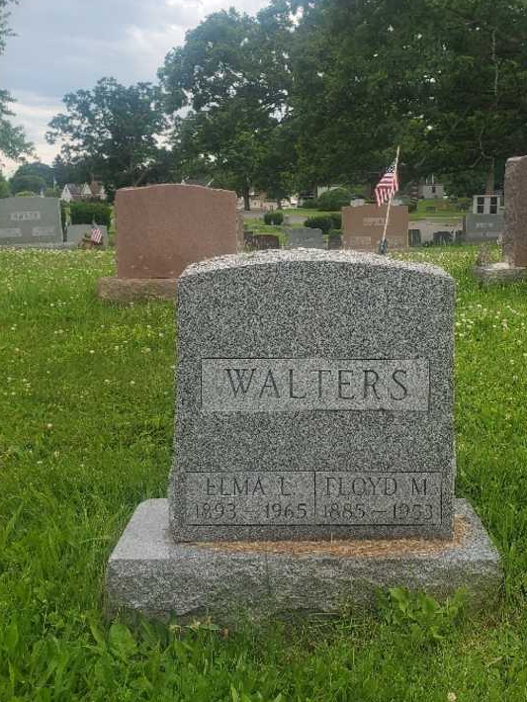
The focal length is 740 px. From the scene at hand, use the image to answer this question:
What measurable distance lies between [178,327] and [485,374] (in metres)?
3.22

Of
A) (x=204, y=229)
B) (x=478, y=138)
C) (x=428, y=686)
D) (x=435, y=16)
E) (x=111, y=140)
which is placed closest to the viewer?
(x=428, y=686)

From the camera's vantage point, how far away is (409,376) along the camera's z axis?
9.77ft

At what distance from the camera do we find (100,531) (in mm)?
3584

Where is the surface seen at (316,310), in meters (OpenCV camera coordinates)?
(0.22, -0.16, 2.96)

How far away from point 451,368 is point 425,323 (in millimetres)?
215

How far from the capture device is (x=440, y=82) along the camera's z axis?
860 inches

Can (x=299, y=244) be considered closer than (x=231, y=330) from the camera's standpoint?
No

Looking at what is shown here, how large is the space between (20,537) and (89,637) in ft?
2.94

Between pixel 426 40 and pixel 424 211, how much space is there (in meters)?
39.6

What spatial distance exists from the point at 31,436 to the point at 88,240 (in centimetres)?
1669

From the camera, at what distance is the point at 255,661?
2807 millimetres

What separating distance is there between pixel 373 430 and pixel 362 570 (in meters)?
0.56

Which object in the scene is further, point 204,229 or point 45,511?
point 204,229

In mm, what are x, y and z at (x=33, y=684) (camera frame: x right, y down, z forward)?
(-770, 1119, 2616)

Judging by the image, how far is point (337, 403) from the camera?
9.91 feet

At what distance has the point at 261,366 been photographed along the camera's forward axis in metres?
3.01

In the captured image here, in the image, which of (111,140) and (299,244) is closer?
(299,244)

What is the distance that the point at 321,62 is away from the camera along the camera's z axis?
2441 cm

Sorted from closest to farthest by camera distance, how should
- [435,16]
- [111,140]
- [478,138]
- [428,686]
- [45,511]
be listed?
[428,686], [45,511], [435,16], [478,138], [111,140]

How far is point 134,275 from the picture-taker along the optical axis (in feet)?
30.8

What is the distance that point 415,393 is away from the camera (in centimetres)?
299

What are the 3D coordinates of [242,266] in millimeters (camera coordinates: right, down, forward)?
(-82, -338, 2934)
